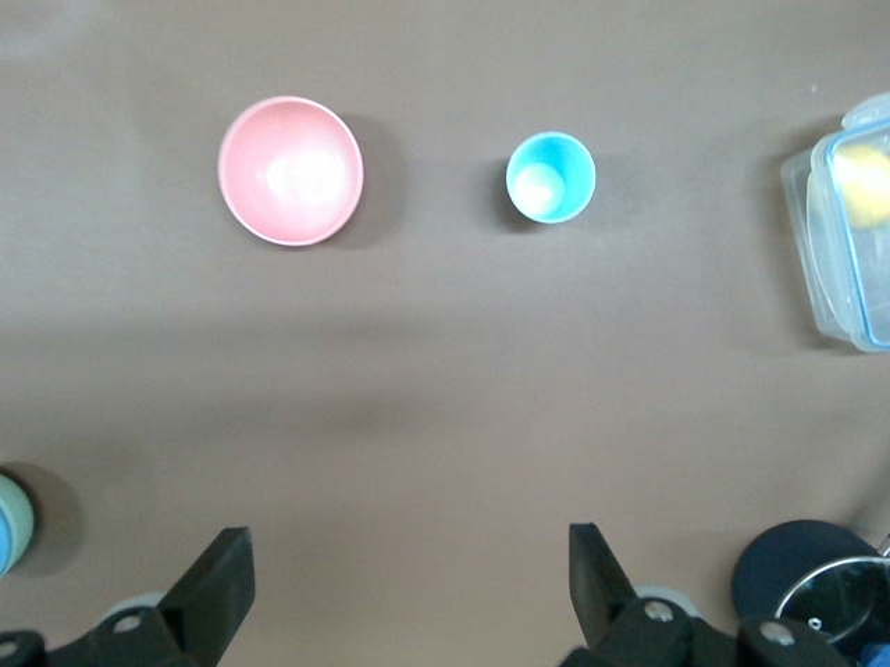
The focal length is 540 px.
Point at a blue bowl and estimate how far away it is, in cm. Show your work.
Position in the image: (551, 170)
Endpoints: (551, 132), (551, 223)
Size in the image = 223 - 132 = 91 px
True size ~ 8.4 cm
Depth = focal length * true size / size in the image = 540 * 8.4 / 91 = 49.8 cm
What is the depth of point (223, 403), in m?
0.587
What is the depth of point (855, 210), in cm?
47.9
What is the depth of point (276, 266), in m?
0.565
